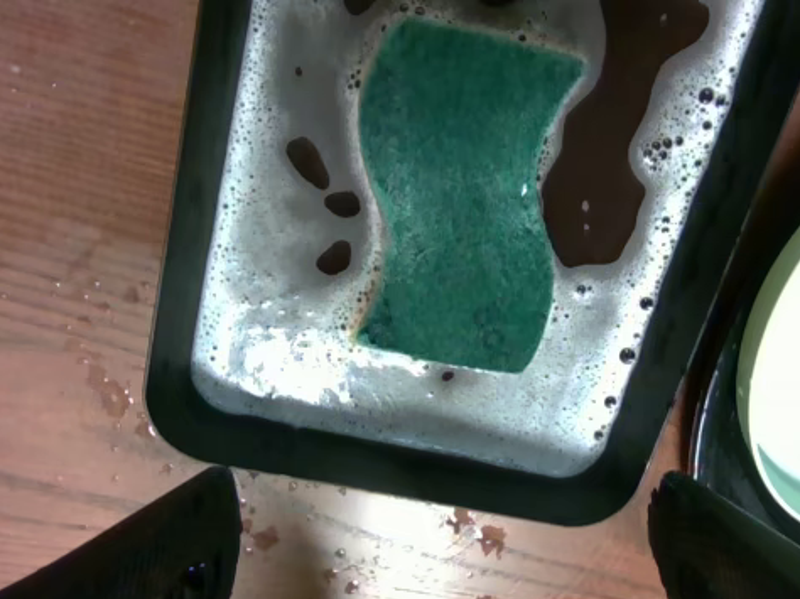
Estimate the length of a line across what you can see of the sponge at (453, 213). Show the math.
Physical span ≈ 12.6 cm
Edges: (435, 360), (477, 32)
Span in pixels = √((477 - 435)² + (360 - 32)²) = 331 px
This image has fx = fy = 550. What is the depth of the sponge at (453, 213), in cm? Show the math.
Depth = focal length · physical span / span in pixels = 550 · 12.6 / 331 = 20.9 cm
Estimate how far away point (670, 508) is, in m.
0.09
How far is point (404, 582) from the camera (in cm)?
27.0
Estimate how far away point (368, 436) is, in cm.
23.3
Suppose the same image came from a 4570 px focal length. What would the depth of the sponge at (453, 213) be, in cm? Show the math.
Depth = focal length · physical span / span in pixels = 4570 · 12.6 / 331 = 174.0 cm
